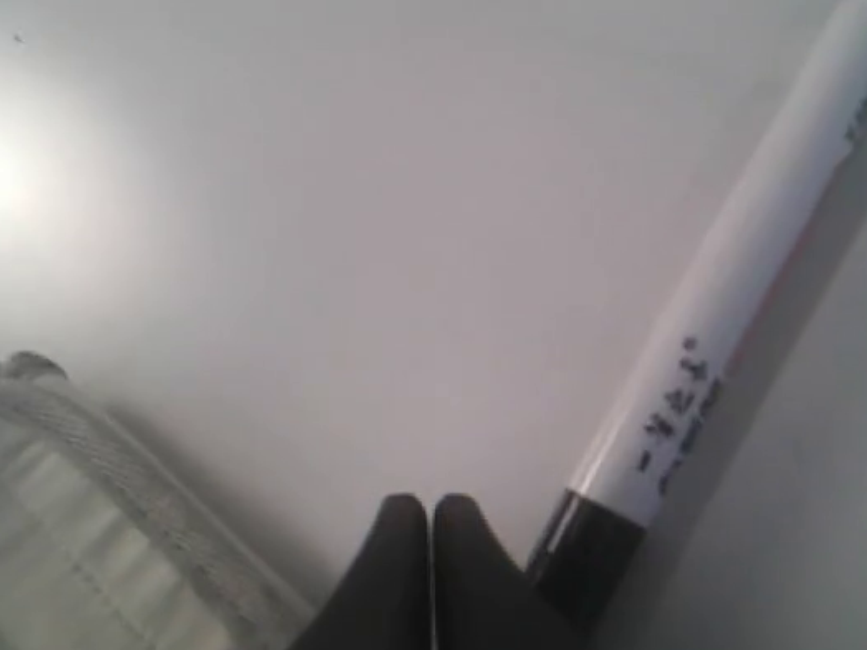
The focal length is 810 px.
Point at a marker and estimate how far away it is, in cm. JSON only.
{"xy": [604, 513], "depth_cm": 12.7}
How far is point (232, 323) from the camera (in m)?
0.190
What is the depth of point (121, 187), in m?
0.229
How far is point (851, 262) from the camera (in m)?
0.136
